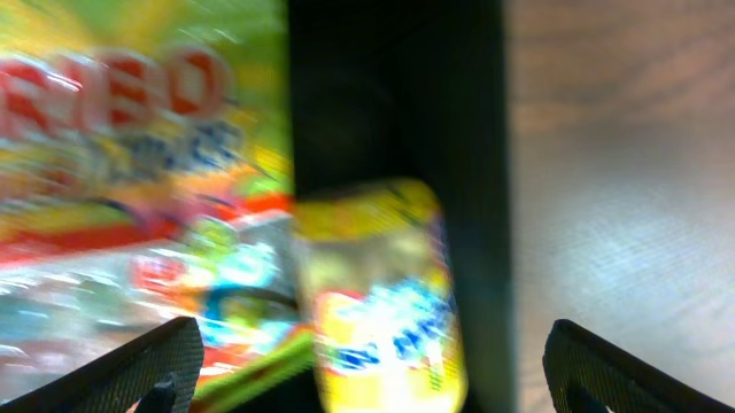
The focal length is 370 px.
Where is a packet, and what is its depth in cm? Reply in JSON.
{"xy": [376, 281], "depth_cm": 11.6}
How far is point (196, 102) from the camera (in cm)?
11.6
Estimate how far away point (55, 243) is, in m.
0.104
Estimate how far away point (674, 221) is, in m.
0.270
